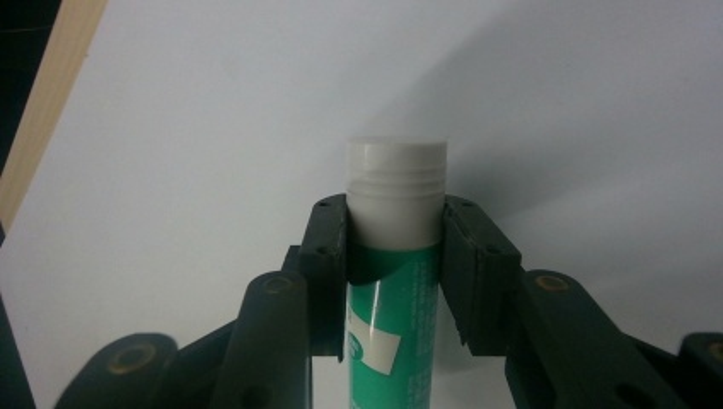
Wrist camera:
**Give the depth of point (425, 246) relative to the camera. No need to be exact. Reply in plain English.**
Point (425, 246) sits 9 cm from the camera.

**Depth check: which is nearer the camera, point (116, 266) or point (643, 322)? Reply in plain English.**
In the depth comparison of point (116, 266) and point (643, 322), the closer one is point (643, 322).

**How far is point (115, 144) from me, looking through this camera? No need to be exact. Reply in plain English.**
The distance from the camera to point (115, 144) is 24 cm.

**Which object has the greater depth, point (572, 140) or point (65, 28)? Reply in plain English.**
Of the pair point (572, 140) and point (65, 28), the one farther out is point (65, 28).

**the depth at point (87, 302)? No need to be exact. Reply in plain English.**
From the viewpoint of this photo, point (87, 302) is 30 cm away.

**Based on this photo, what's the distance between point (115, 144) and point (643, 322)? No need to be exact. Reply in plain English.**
The distance separating point (115, 144) and point (643, 322) is roughly 29 cm.

